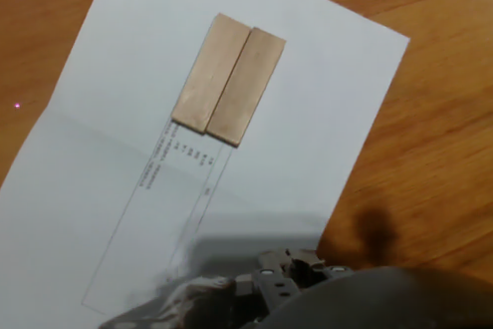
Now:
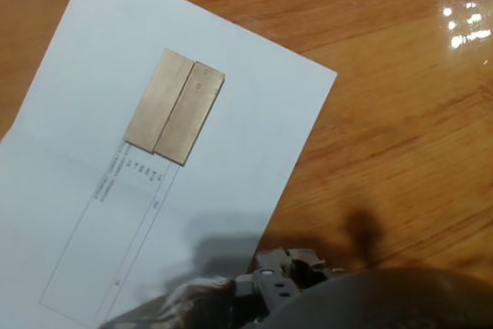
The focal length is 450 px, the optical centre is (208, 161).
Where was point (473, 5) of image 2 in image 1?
out of view
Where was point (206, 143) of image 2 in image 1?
[263, 121]
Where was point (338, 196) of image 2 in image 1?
[412, 178]
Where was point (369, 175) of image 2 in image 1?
[447, 154]
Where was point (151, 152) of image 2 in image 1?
[202, 132]
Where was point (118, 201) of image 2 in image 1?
[166, 188]
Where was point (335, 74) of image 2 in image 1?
[407, 40]
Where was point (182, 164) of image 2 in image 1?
[236, 144]
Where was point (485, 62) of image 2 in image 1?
out of view
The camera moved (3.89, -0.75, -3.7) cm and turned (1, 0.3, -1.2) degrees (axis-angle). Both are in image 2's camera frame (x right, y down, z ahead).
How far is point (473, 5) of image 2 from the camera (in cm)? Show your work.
Match in image 1: out of view, so can't triangulate
Estimated depth ≈ 35.6 cm
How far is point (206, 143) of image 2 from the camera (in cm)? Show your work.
Match in image 1: (263, 121)
Lens distortion: small
With the camera's turn undone = (263, 121) rotated by (-1, -0.3, 1.2) degrees = (261, 130)
Parallax in x = 261 − 206 = 55 px
Pixels from centre = 261 − 208 = 53 px
Depth = (focal length × move right − pixels from centre × move ahead) ÷ parallax = (450 × 3.89 − 53 × (-3.7)) ÷ 55 = (1750.5 − (-196.1)) ÷ 55 = 1946.6 ÷ 55 = 35.4 cm
